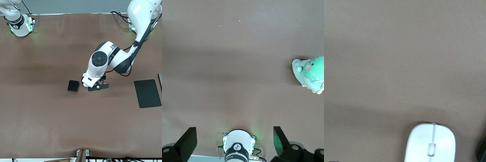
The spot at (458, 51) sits 0.25m from the camera.
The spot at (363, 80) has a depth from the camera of 0.27m.
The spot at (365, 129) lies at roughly 0.28m from the camera.
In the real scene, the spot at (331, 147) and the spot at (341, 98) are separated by 0.07m, point to point.
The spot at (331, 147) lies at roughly 0.28m from the camera.
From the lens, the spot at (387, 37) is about 0.26m away.
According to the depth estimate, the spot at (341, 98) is 0.27m from the camera.
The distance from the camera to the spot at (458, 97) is 0.26m.
